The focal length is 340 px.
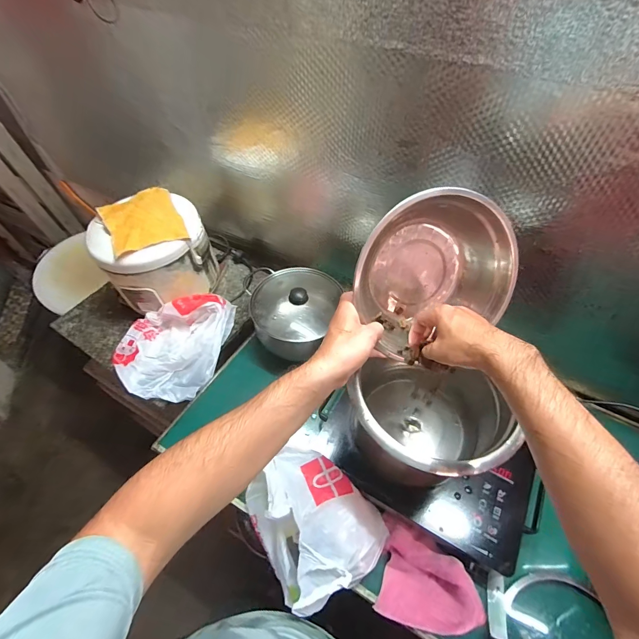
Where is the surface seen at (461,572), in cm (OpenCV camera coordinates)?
(23.8, 42.3, 54.3)

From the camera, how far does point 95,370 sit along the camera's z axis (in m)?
1.064

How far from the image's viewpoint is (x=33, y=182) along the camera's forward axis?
4.786 ft

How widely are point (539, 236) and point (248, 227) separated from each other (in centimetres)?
84.5

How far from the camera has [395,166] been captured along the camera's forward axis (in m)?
0.654

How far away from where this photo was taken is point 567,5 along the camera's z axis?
0.403 m

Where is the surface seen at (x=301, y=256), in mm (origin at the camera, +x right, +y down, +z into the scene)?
(-54, -193, 1074)

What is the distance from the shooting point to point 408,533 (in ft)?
1.978

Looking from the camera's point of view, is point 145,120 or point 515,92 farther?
point 145,120

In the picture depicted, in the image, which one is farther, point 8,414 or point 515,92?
point 8,414

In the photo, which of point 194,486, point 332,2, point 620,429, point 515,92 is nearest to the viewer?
point 194,486

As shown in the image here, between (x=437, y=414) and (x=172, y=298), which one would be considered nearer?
(x=437, y=414)

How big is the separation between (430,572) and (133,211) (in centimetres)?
97.0

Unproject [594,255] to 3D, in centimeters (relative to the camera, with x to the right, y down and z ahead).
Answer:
(47.9, -11.0, 57.9)

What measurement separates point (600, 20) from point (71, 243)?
144.8 centimetres

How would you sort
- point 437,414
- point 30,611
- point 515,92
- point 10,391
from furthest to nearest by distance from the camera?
point 10,391 > point 437,414 > point 515,92 > point 30,611

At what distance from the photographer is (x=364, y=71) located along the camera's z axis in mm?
569

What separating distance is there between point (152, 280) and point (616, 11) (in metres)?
0.893

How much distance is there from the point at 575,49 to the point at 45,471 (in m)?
2.378

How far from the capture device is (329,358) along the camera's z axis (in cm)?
38.2

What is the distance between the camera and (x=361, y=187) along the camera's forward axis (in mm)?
725

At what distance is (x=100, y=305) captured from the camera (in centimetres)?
104.6

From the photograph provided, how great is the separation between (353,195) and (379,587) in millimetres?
760
